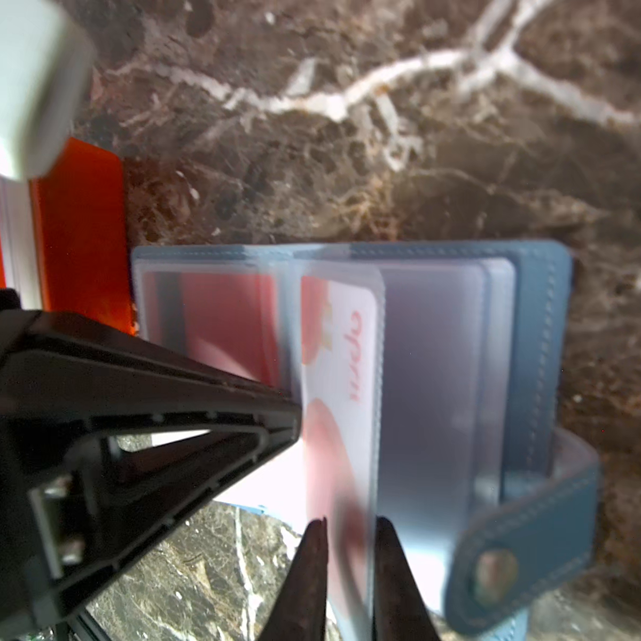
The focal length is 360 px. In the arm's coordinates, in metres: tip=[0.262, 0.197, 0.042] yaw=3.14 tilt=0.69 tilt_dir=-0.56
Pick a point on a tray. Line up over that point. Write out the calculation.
Tray: at (74, 233)
Where the gripper would land: (340, 538)
Gap right in the picture ≈ -0.147 m
Gap up in the picture ≈ 0.085 m
Picture right, in the arm's axes = (cos(yaw), sin(yaw)) = (cos(3.14), sin(3.14)) = (-1.000, 0.002)
Picture up, in the arm's axes = (-sin(yaw), cos(yaw)) = (-0.002, -1.000)
Move = gap right × picture right + gap up × picture up = -0.147 × (-1.000, 0.002) + 0.085 × (-0.002, -1.000) = (0.147, -0.085) m
New position = tip + move = (0.262, 0.197) + (0.147, -0.085) = (0.409, 0.112) m
Distance to move = √(0.147² + (-0.085)²) = 0.170 m
Lined up before the move (within 0.02 m)? 0.170 ≥ 0.02, so no
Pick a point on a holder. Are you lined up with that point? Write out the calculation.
Holder: at (541, 333)
Where the gripper would land: (340, 538)
Gap right in the picture ≈ 0.041 m
Gap up in the picture ≈ 0.051 m
Picture right, in the arm's axes = (cos(yaw), sin(yaw)) = (cos(3.14), sin(3.14)) = (-1.000, 0.002)
Picture up, in the arm's axes = (-sin(yaw), cos(yaw)) = (-0.002, -1.000)
Move = gap right × picture right + gap up × picture up = 0.041 × (-1.000, 0.002) + 0.051 × (-0.002, -1.000) = (-0.041, -0.051) m
New position = tip + move = (0.262, 0.197) + (-0.041, -0.051) = (0.221, 0.146) m
Distance to move = √((-0.041)² + (-0.051)²) = 0.065 m
Lined up (within 0.02 m)? 0.065 ≥ 0.02, so no
